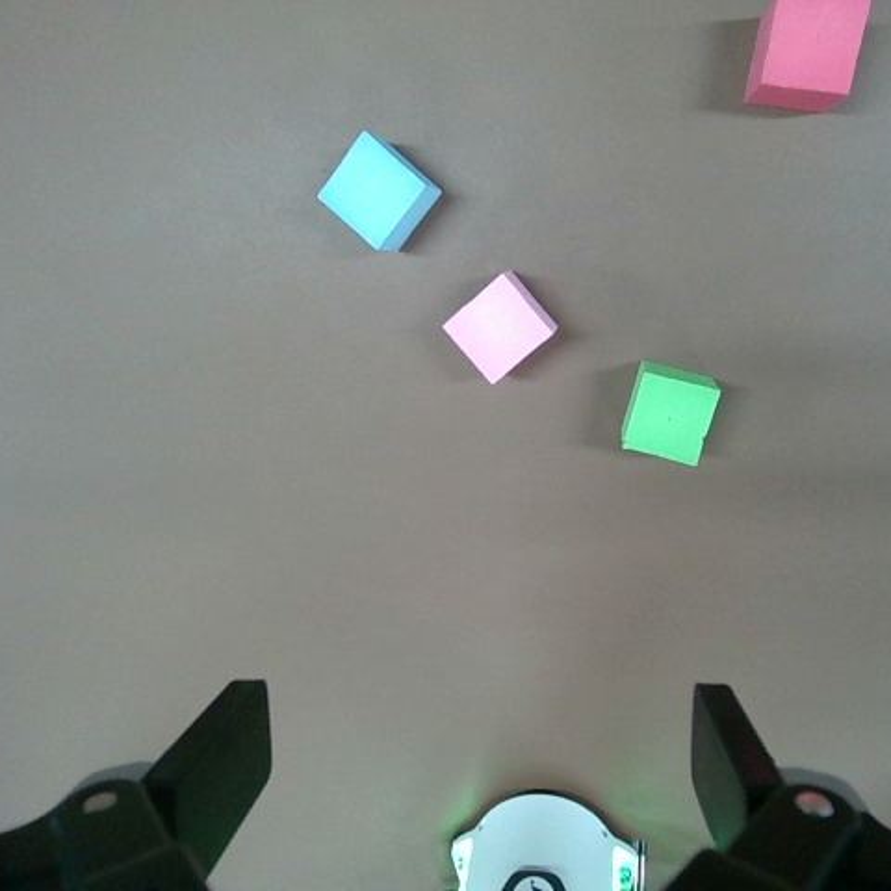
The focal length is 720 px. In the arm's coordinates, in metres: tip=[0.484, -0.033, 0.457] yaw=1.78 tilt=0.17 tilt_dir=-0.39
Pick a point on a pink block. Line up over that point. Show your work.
Pink block: at (502, 325)
Where the gripper would land: (565, 402)
Offset right in the image ≈ -0.045 m
Offset up in the image ≈ 0.069 m
Image right, in the arm's axes = (cos(yaw), sin(yaw)) = (cos(1.78), sin(1.78)) = (-0.208, 0.978)
Image up, in the arm's axes = (-sin(yaw), cos(yaw)) = (-0.978, -0.208)
Move = offset right · image right + offset up · image up = -0.045 · (-0.208, 0.978) + 0.069 · (-0.978, -0.208) = (-0.058, -0.058) m
Target = tip + move = (0.484, -0.033) + (-0.058, -0.058) = (0.426, -0.091) m
Length of the move = √((-0.058)² + (-0.058)²) = 0.082 m
Lined up before moving (within 0.02 m)? 0.082 ≥ 0.02, so no
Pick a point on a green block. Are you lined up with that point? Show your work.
Green block: at (674, 403)
Where the gripper would land: (565, 402)
Offset right in the image ≈ 0.085 m
Offset up in the image ≈ 0.010 m
Image right, in the arm's axes = (cos(yaw), sin(yaw)) = (cos(1.78), sin(1.78)) = (-0.208, 0.978)
Image up, in the arm's axes = (-sin(yaw), cos(yaw)) = (-0.978, -0.208)
Move = offset right · image right + offset up · image up = 0.085 · (-0.208, 0.978) + 0.010 · (-0.978, -0.208) = (-0.027, 0.081) m
Target = tip + move = (0.484, -0.033) + (-0.027, 0.081) = (0.457, 0.048) m
Length of the move = √((-0.027)² + 0.081²) = 0.085 m
Lined up (within 0.02 m)? 0.085 ≥ 0.02, so no
